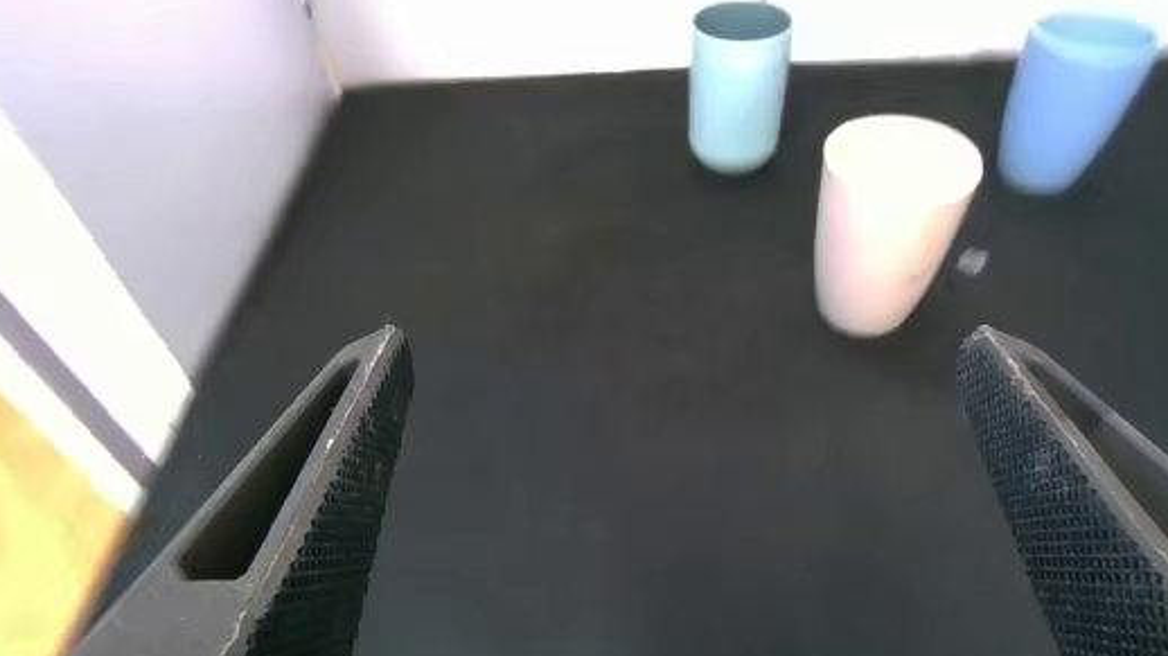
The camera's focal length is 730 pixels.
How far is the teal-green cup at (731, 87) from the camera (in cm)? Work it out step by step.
Actual size: about 6.7 cm
Edge pixels: (688, 85), (785, 91)
Size in pixels = sqrt((785 - 688)^2 + (91 - 85)^2) = 97 px
Depth = focal length * actual size / size in pixels = 730 * 6.7 / 97 = 50.4 cm
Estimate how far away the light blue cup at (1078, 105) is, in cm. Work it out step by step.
Actual size: about 7.0 cm
Edge pixels: (1012, 82), (1121, 121)
Size in pixels = sqrt((1121 - 1012)^2 + (121 - 82)^2) = 116 px
Depth = focal length * actual size / size in pixels = 730 * 7.0 / 116 = 44.1 cm
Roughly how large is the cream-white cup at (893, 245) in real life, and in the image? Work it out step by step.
Actual size: about 11.9 cm
Edge pixels: (884, 335), (907, 116)
Size in pixels = sqrt((907 - 884)^2 + (335 - 116)^2) = 220 px
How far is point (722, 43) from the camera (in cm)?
47.5
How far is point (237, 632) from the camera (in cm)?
7.3
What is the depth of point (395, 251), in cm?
51.0
